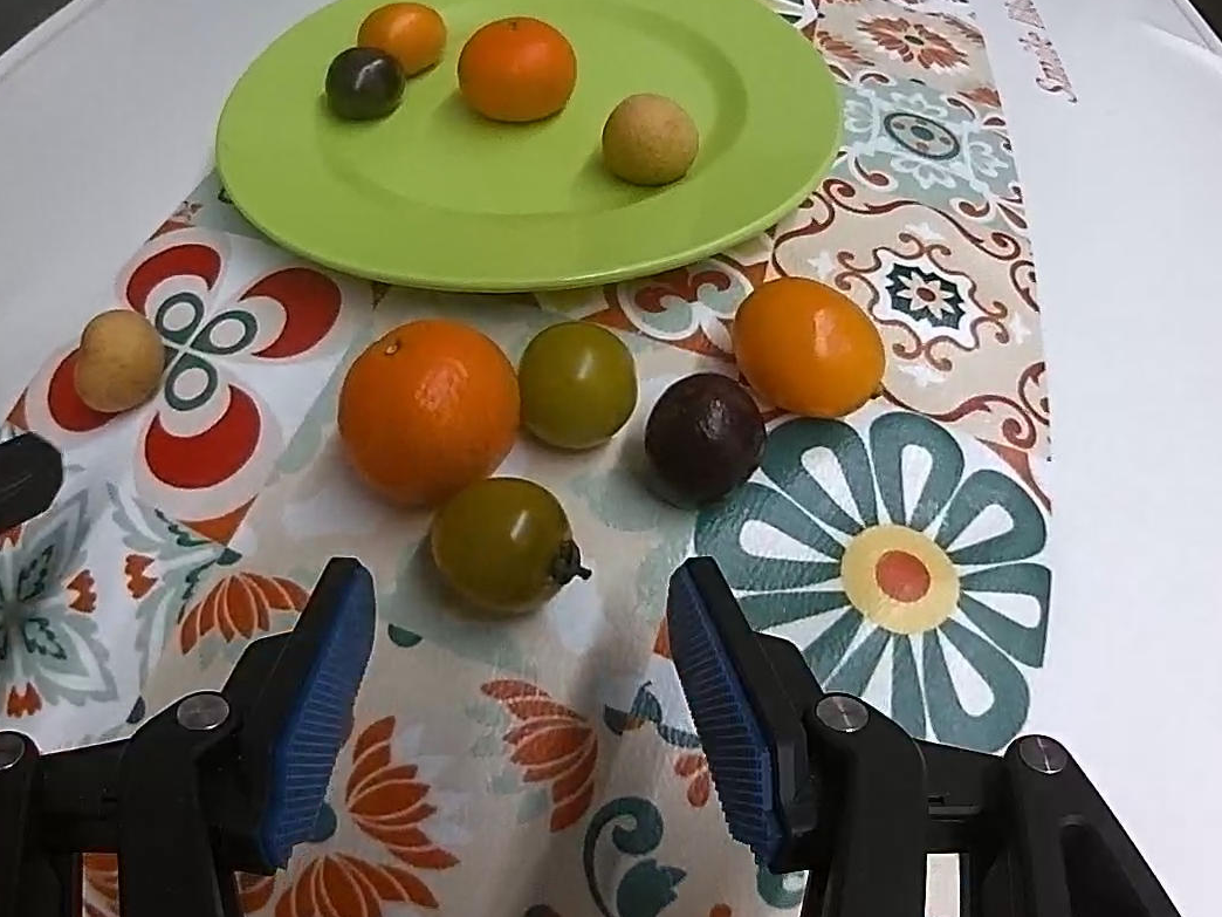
If this photo were flipped horizontally, which side of the dark fruit located at (701, 425) would the small orange located at (428, 399) appear on, right or left? right
Suppose the small orange located at (428, 399) leans over sideways onto the dark fruit located at (701, 425). Which side of the small orange located at (428, 399) should be propped, right or left, camera's view? right
